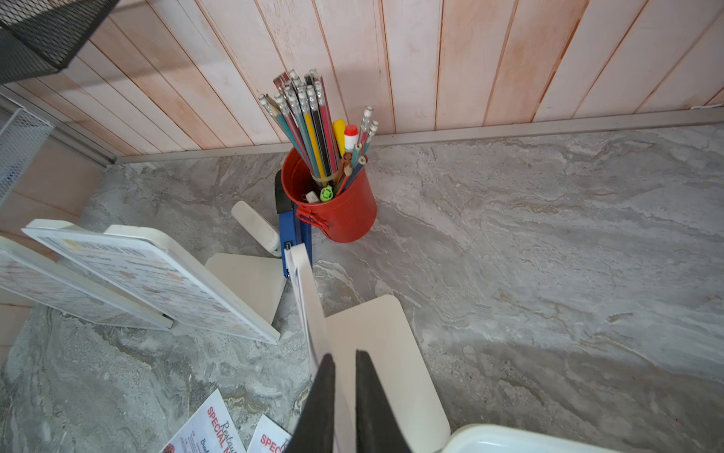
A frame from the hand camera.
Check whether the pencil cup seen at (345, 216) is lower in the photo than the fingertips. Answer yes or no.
No
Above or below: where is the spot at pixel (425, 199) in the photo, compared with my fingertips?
Above
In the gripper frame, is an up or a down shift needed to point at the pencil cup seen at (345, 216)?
Down
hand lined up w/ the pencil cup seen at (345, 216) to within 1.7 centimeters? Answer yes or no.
No
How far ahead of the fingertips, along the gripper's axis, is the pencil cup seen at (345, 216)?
21 centimeters
